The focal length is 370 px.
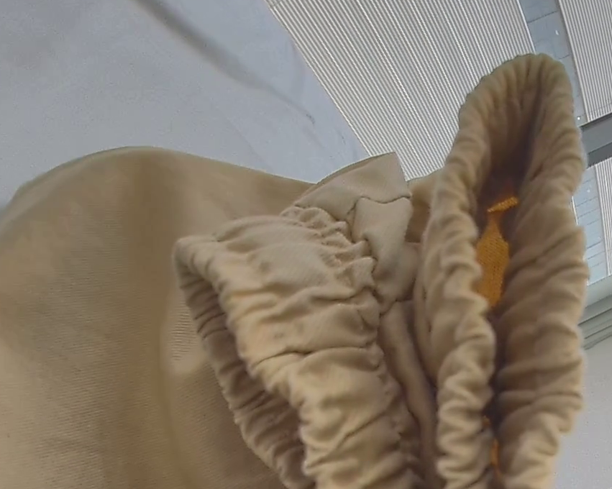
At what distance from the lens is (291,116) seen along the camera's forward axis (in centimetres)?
59.2

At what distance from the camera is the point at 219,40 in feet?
1.594

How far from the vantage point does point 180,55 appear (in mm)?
381

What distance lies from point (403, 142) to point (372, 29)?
0.366 metres

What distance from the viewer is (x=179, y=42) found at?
390 millimetres

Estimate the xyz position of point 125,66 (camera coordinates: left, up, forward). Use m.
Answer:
(0.151, 0.143, 0.295)

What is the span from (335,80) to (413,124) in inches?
11.18

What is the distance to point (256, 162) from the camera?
0.418m

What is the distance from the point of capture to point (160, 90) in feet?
1.064

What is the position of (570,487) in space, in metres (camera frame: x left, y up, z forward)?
(-1.157, -1.110, 1.165)

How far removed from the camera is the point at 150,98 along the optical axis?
1.008 feet

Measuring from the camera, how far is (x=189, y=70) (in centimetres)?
38.3

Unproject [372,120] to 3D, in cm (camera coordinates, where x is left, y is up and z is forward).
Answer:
(-19.1, 39.3, 115.7)

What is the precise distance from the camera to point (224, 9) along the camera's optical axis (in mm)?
558
